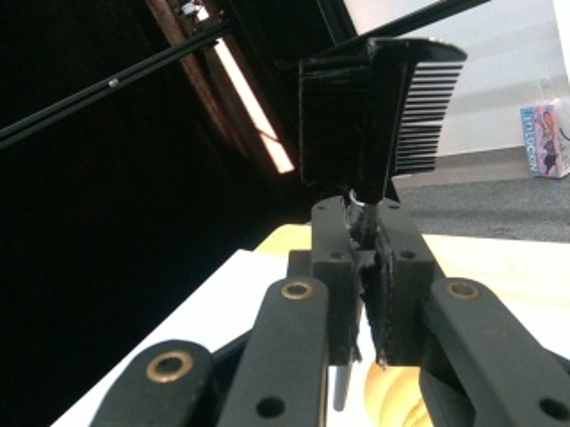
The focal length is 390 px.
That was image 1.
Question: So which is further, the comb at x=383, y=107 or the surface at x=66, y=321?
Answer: The surface at x=66, y=321.

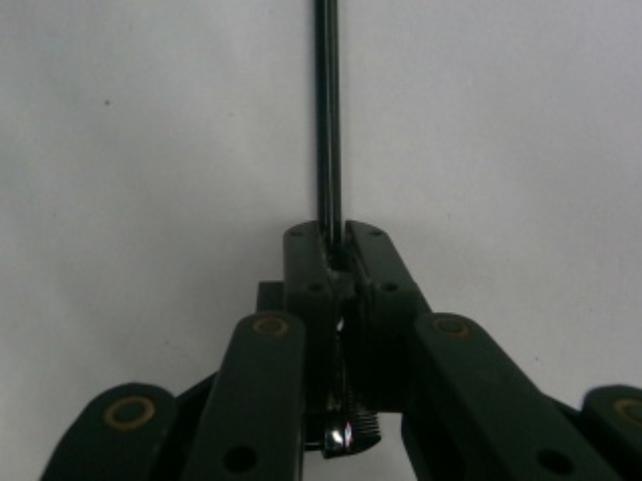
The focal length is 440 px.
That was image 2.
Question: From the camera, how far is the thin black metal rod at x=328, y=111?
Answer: 10.7 centimetres.

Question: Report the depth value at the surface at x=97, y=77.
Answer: 10.5 centimetres.

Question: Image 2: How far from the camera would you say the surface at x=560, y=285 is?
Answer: 11.1 centimetres.

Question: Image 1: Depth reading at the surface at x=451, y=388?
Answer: 6.7 centimetres.

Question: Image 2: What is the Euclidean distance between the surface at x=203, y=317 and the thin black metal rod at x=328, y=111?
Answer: 6.0 centimetres.

